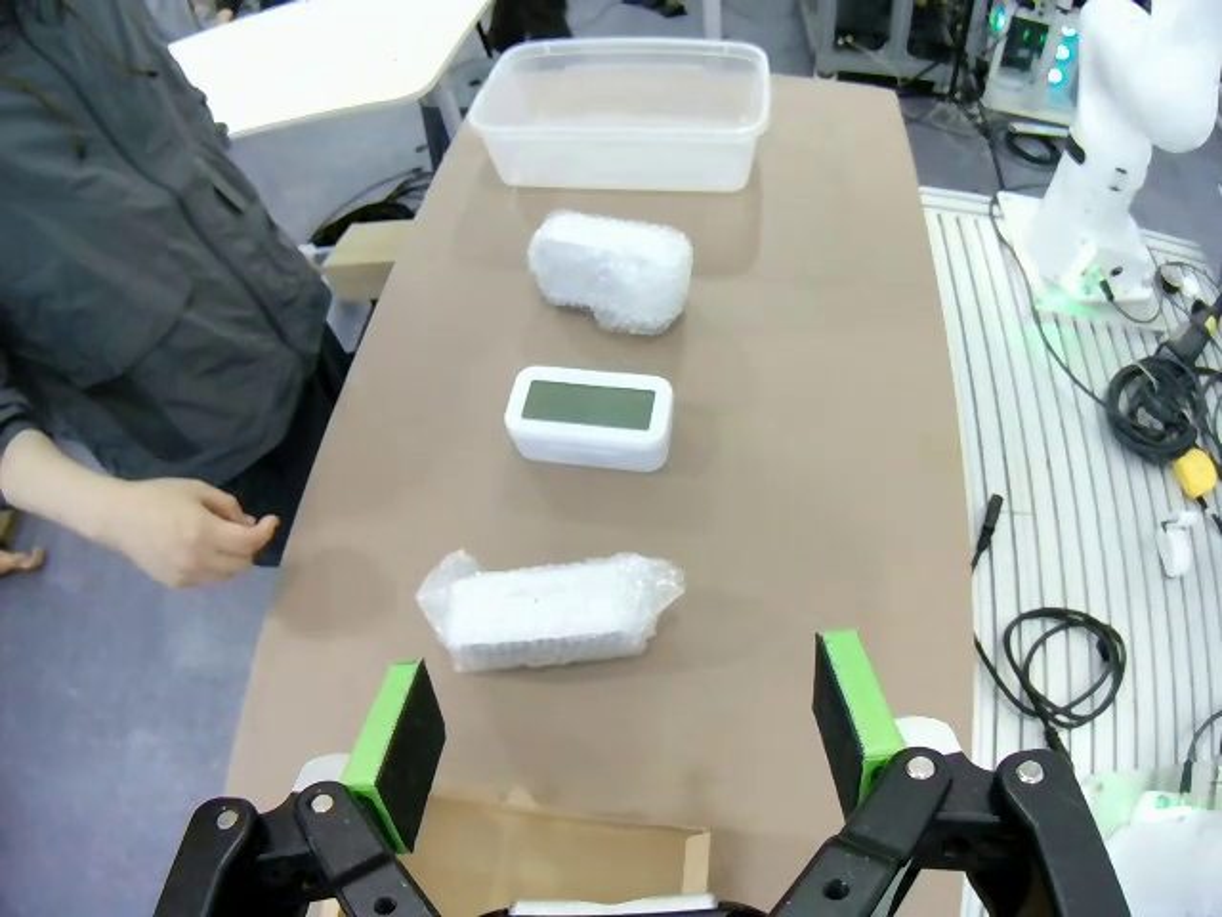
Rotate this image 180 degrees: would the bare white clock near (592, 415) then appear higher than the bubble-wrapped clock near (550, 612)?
no
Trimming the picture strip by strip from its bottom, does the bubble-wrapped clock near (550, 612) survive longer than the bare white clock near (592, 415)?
no
